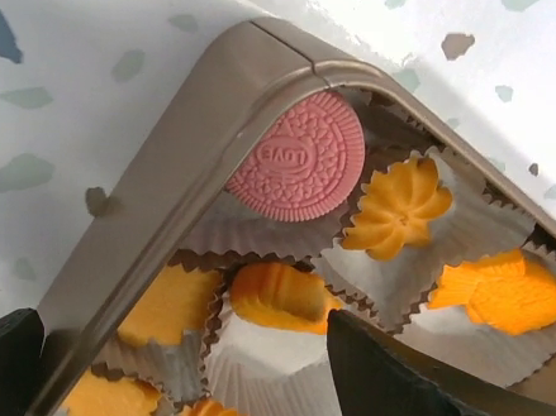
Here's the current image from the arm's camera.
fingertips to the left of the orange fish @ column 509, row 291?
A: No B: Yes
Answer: B
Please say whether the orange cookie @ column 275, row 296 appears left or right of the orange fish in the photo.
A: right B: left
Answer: B
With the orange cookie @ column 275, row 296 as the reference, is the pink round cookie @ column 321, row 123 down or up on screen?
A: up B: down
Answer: A
